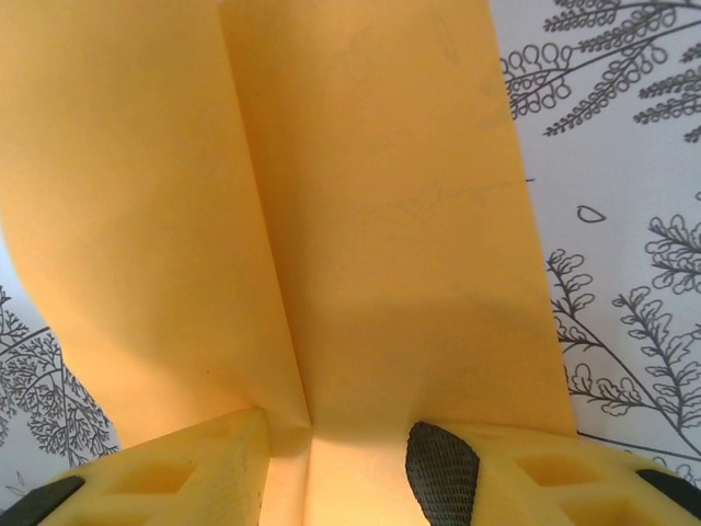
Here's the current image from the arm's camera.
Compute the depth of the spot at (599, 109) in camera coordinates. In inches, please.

approximately 2.5in

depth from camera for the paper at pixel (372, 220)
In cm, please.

approximately 7.8cm

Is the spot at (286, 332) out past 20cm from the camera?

no

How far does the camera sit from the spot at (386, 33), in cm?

approximately 6.9cm

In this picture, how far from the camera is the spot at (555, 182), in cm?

approximately 6.7cm

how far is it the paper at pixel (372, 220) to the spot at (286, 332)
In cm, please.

approximately 3.0cm

